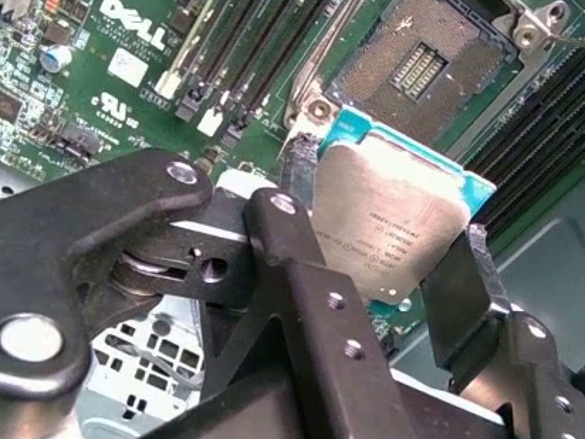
The surface at 399,165 is how far from the camera?
=> about 5.4 inches
If I'm looking through this camera, how far away is the surface at 405,125?
=> about 9.2 inches
Can you estimate how far the surface at 381,218 is from the surface at 399,165?
=> about 0.6 inches
Distance between the surface at 405,125 and the surface at 84,189 please
=> about 6.6 inches
Quick one: the surface at 381,218 or the surface at 465,107, which is farther out from the camera?
=> the surface at 465,107
Say the depth of the surface at 47,114.
=> about 9.7 inches
